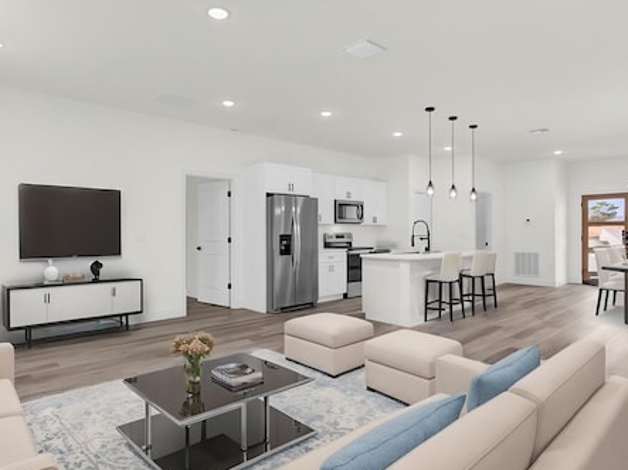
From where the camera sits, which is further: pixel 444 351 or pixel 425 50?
pixel 425 50

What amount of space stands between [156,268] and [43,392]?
263 centimetres

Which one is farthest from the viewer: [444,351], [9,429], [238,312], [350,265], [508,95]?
[350,265]

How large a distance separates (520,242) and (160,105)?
320 inches

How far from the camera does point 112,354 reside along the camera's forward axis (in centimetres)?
433

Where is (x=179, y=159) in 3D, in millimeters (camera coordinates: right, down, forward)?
(-1918, -1080, 6085)

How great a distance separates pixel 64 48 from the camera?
145 inches

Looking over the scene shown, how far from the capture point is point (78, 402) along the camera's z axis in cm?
312

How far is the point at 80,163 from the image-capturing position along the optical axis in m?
5.22

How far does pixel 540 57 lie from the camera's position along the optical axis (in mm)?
3809

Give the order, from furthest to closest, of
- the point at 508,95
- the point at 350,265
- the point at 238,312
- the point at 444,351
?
the point at 350,265 > the point at 238,312 > the point at 508,95 > the point at 444,351

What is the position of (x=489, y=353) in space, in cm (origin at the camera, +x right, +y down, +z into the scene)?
(179, 120, 428)

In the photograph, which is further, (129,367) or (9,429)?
(129,367)

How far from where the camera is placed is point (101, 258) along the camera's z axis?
5.39 m

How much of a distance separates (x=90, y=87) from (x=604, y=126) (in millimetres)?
6953

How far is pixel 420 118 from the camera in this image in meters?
5.85

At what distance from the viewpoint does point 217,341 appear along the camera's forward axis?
4.79m

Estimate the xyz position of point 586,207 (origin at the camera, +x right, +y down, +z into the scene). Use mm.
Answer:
(6154, -623, 9503)

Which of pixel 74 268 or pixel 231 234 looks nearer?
pixel 74 268

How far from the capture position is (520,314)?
6.15 metres

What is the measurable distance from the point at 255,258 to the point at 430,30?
4.33 meters

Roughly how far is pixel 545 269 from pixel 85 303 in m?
8.78

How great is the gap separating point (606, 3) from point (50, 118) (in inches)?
216
